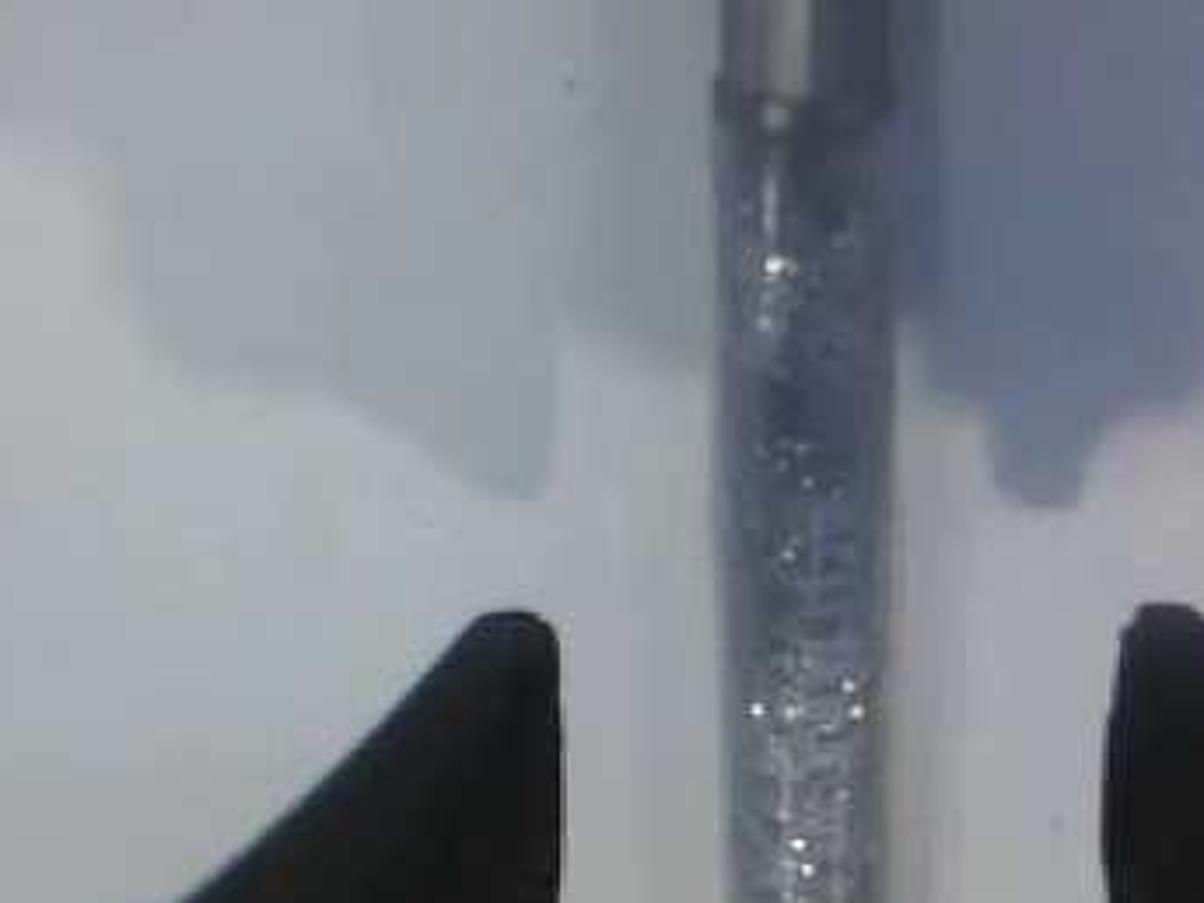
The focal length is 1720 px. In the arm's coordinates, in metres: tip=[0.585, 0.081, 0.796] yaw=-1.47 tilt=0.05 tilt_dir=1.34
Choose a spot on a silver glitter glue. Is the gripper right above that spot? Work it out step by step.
Silver glitter glue: pixel (810, 540)
Where the gripper would land: (844, 557)
Error right in the picture ≈ -0.003 m
Error up in the picture ≈ 0.001 m
Picture right, in the arm's axes = (cos(yaw), sin(yaw)) = (cos(-1.47), sin(-1.47)) = (0.101, -0.995)
Picture up, in the arm's axes = (-sin(yaw), cos(yaw)) = (0.995, 0.101)
Move = error right · picture right + error up · picture up = -0.003 · (0.101, -0.995) + 0.001 · (0.995, 0.101) = (0.001, 0.003) m
New position = tip + move = (0.585, 0.081) + (0.001, 0.003) = (0.586, 0.084) m
Distance to move = √(0.001² + 0.003²) = 0.003 m
Lined up (within 0.02 m)? 0.003 < 0.02, so yes
